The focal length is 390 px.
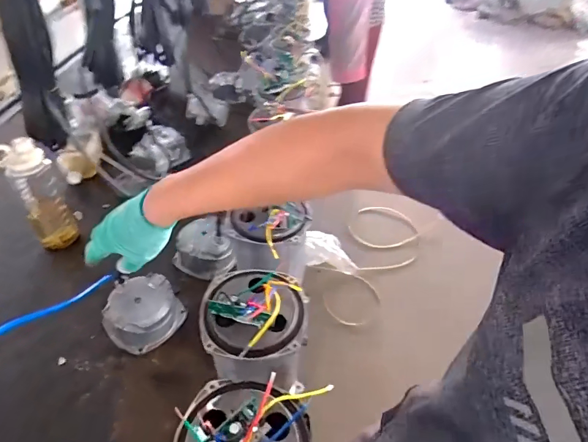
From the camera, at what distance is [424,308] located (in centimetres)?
200.7

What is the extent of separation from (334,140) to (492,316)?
0.682ft

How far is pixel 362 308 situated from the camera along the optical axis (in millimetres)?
1968

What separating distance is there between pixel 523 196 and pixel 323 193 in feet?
0.668

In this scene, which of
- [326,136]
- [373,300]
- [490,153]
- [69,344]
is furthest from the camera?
[373,300]

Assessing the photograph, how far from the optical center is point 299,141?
1.254 feet

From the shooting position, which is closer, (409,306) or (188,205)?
(188,205)

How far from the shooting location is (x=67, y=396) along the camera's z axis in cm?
63.7

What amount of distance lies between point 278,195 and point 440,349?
5.967 feet

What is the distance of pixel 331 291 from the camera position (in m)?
1.927

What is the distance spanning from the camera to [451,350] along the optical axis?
1.971 metres

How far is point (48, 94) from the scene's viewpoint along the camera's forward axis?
57.0 centimetres

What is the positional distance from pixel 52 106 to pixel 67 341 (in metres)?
0.414

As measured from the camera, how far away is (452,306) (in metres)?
2.029

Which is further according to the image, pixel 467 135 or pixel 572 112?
pixel 467 135

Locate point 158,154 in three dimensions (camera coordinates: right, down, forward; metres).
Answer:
(-0.362, -0.178, 1.021)

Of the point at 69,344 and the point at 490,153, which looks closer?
the point at 490,153

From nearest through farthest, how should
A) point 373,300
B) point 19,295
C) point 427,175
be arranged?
1. point 427,175
2. point 19,295
3. point 373,300

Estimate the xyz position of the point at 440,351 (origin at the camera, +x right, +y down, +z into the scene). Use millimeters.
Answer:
(714, 641, 1956)

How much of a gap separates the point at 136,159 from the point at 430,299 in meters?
1.577

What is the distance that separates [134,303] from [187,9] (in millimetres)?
950

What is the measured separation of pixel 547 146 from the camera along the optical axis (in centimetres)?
24.7

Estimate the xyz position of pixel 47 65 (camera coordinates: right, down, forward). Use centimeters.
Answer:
(-36.1, -22.7, 54.9)
